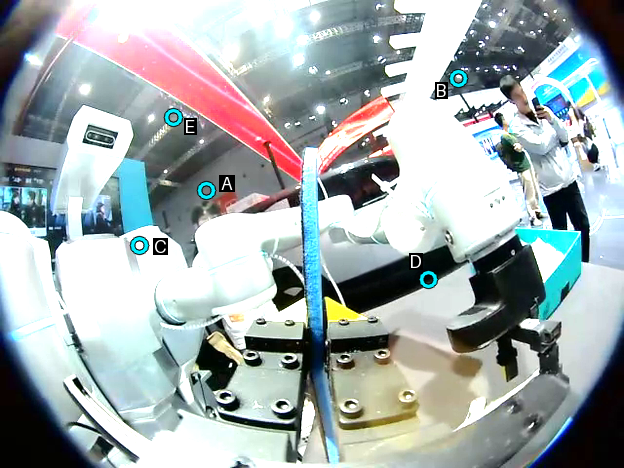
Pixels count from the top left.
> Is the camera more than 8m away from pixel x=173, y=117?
no
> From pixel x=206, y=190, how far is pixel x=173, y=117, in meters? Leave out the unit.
2.88
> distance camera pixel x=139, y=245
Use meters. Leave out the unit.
0.38
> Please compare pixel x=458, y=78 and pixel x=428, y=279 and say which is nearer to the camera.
pixel x=428, y=279
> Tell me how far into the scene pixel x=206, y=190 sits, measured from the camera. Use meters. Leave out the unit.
6.38
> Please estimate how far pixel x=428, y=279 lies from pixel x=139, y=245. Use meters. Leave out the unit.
2.92
